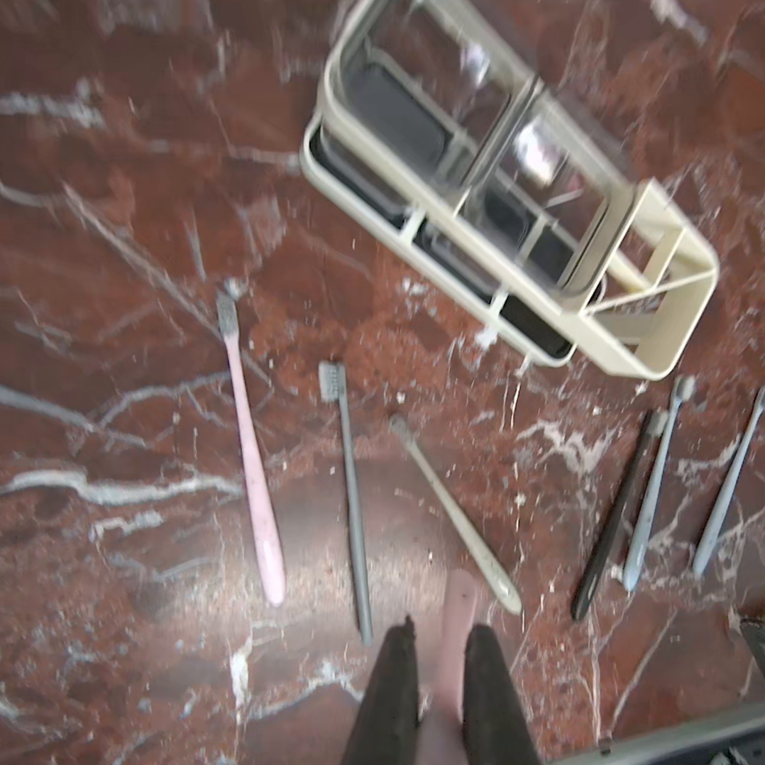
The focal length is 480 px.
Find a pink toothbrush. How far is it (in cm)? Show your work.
Location: (258, 497)
Edge pixels: (226, 293), (277, 605)
Span in pixels = sqrt((277 - 226)^2 + (605 - 293)^2) = 316 px
Physical span: about 18.6 cm
Distance from the camera = focal length * physical span / span in pixels = 480 * 18.6 / 316 = 28.3 cm
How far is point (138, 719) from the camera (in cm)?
28.8
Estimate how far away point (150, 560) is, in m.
0.283
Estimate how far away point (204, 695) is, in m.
0.302
